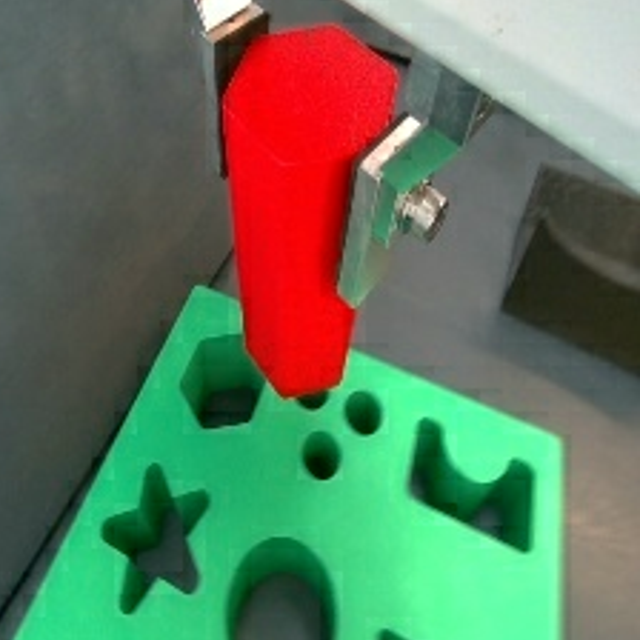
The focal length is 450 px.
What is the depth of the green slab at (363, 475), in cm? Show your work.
Real span ≈ 24.8 cm
Opposite edges: (98, 475), (561, 475)
Apparent span = 561 - 98 = 463 px
Distance = focal length * real span / apparent span = 450 * 24.8 / 463 = 24.1 cm
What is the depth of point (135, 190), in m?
0.329
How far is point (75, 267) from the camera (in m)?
0.297
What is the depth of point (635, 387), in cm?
31.3
